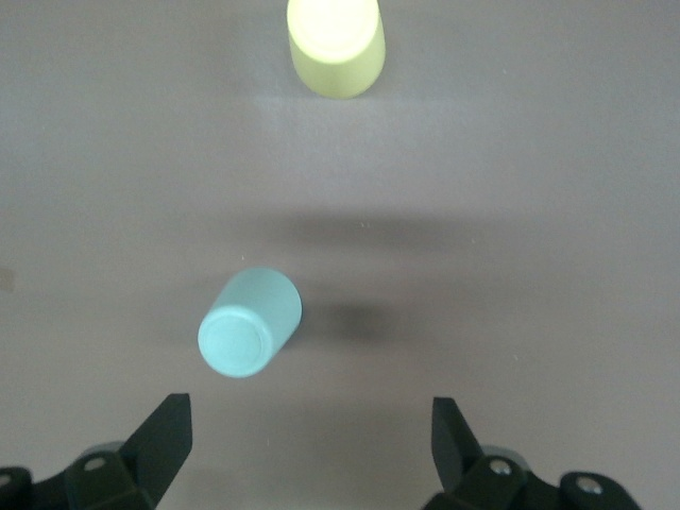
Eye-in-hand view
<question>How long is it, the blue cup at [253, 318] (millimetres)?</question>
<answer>99 millimetres</answer>
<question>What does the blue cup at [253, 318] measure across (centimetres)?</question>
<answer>6.1 centimetres</answer>
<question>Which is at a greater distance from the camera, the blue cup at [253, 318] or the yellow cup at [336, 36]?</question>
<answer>the blue cup</answer>
